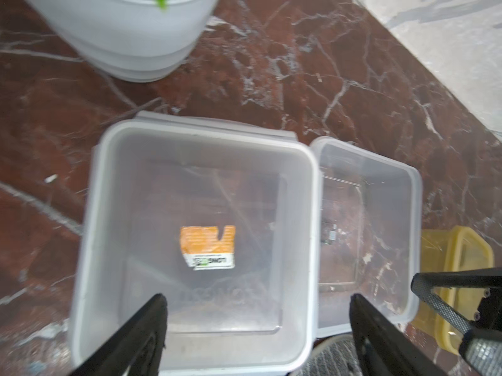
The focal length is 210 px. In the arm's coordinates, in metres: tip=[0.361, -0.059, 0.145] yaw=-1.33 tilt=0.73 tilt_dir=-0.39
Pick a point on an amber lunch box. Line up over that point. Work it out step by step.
Amber lunch box: at (469, 256)
Where the gripper would land: (216, 268)
Gap right in the picture ≈ 0.408 m
Gap up in the picture ≈ -0.029 m (as if seen from straight overhead; perspective puts the point's pixel above the landing spot)
Picture right, in the arm's axes = (cos(yaw), sin(yaw)) = (cos(-1.33), sin(-1.33)) = (0.238, -0.971)
Picture up, in the arm's axes = (-sin(yaw), cos(yaw)) = (0.971, 0.238)
Move = gap right × picture right + gap up × picture up = 0.408 × (0.238, -0.971) + (-0.029) × (0.971, 0.238) = (0.069, -0.403) m
Goal = tip + move = (0.361, -0.059) + (0.069, -0.403) = (0.430, -0.462) m
Length of the move = √(0.069² + (-0.403)²) = 0.409 m
Lined up before moving (within 0.02 m)? 0.409 ≥ 0.02, so no
